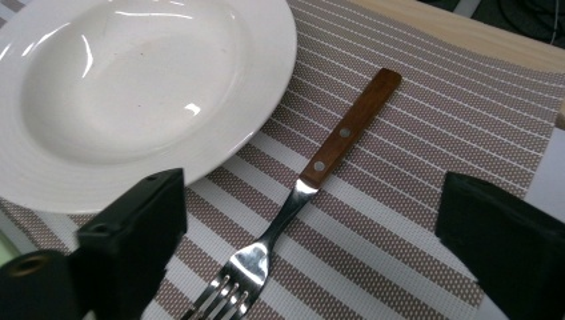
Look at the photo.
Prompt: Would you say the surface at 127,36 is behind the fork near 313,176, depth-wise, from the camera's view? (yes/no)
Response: Yes

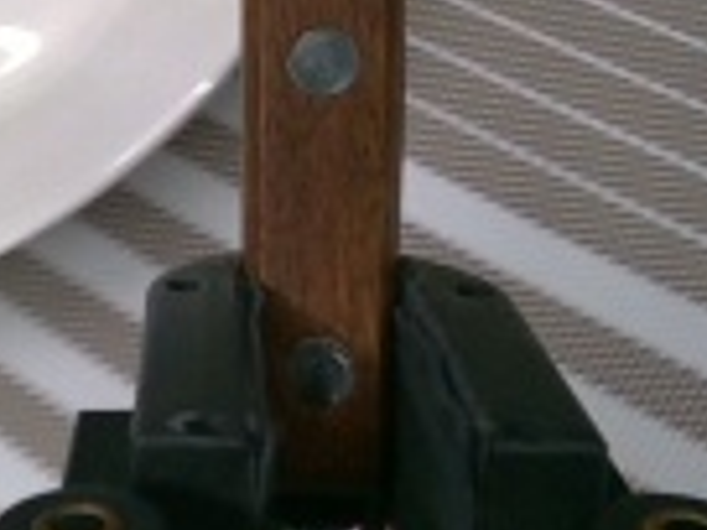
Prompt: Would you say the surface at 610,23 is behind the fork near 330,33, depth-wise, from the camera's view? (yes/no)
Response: Yes

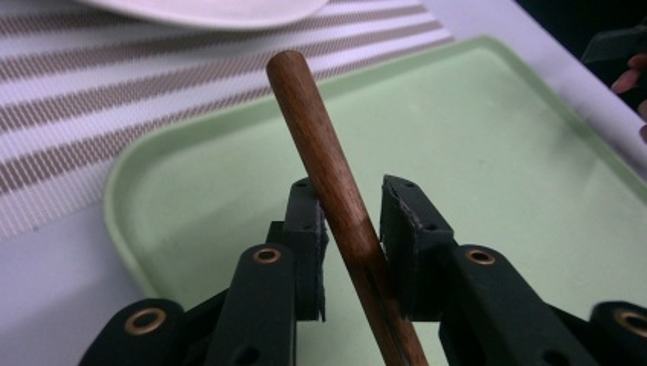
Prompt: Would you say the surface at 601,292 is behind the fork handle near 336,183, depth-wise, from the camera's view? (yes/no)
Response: Yes

